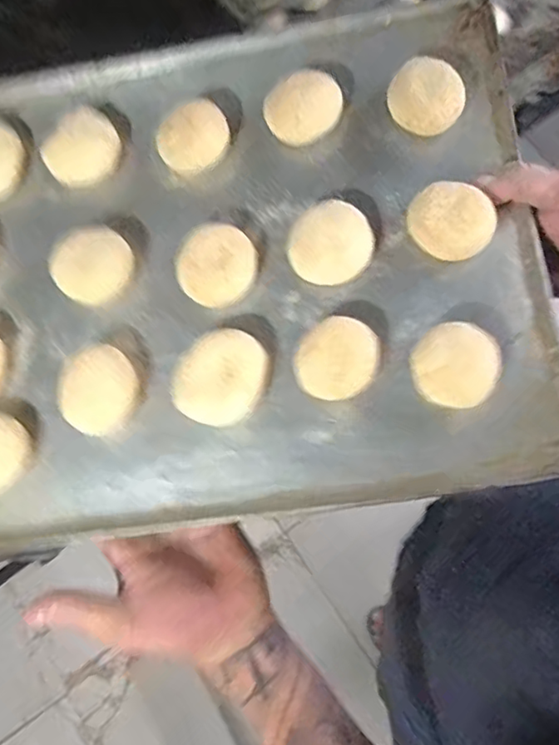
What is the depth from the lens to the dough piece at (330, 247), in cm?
39.5
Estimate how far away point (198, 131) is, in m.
0.41
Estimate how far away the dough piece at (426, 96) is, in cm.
40.2
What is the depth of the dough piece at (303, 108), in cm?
41.4
